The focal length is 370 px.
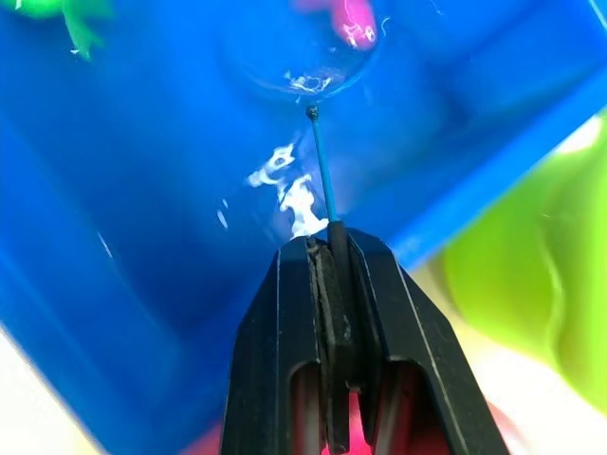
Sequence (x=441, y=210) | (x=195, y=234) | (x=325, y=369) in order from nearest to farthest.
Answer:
(x=325, y=369), (x=441, y=210), (x=195, y=234)

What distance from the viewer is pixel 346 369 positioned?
6.3cm

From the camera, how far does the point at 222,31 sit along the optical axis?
15.4 centimetres

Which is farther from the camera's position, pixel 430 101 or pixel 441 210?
pixel 430 101

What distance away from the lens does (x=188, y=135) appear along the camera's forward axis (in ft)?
0.497

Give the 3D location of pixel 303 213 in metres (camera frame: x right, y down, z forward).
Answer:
(0.000, -0.005, 0.160)

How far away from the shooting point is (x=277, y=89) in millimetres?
160

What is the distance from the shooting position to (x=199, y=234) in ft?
0.491

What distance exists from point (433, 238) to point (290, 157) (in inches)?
3.12

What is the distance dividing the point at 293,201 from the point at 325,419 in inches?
4.22

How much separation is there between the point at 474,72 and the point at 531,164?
2.73 inches

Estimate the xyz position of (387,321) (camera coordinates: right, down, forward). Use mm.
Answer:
(14, 16, 61)

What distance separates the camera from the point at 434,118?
17.2 cm

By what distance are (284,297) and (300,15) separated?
13.9 centimetres

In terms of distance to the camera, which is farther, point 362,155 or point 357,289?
point 362,155

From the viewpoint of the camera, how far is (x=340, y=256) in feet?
0.261

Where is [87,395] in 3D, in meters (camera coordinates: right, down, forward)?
(-0.047, 0.038, 0.080)

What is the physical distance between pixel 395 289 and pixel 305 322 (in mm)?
17

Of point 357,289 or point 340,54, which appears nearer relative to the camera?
point 357,289

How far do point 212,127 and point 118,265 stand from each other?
0.066 meters

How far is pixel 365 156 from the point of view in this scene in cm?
16.7

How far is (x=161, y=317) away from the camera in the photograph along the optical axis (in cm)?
13.9

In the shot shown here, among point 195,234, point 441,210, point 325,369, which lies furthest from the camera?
point 195,234
